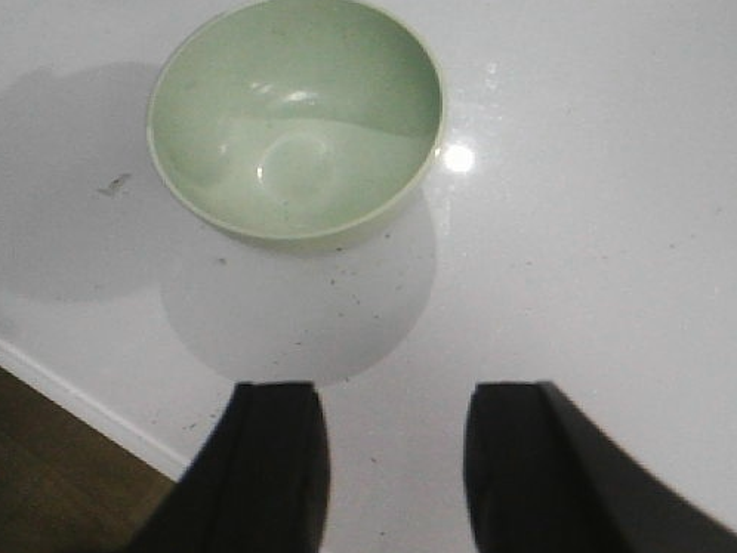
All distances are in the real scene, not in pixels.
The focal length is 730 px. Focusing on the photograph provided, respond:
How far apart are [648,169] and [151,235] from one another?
254 mm

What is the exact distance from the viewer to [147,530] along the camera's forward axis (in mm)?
84

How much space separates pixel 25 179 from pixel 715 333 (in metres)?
0.349

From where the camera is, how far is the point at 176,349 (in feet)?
1.124

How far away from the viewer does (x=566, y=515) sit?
0.086 meters

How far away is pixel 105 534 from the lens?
976 mm

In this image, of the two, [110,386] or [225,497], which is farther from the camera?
[110,386]

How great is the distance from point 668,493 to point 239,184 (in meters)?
0.314

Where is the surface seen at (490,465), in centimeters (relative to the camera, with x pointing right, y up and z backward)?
(1.6, -2.4, -9.4)

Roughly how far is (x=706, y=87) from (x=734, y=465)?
0.198 m

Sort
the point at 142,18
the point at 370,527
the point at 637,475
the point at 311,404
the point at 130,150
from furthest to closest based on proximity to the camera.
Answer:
the point at 142,18, the point at 130,150, the point at 370,527, the point at 311,404, the point at 637,475

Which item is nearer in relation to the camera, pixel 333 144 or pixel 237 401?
pixel 237 401

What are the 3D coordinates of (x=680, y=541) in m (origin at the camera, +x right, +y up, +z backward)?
(0.032, -0.027, -0.075)

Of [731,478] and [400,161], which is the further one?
[400,161]

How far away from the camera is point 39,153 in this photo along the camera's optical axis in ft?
1.281

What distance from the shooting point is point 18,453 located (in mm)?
1022

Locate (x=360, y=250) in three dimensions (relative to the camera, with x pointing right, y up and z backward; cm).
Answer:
(-0.4, 1.3, -35.8)

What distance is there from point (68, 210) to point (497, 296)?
0.724ft

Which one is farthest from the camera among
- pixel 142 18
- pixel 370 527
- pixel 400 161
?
pixel 142 18

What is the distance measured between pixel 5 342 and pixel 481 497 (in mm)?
312

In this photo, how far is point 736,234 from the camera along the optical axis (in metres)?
0.352

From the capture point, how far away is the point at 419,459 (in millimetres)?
318

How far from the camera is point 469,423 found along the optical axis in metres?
0.108
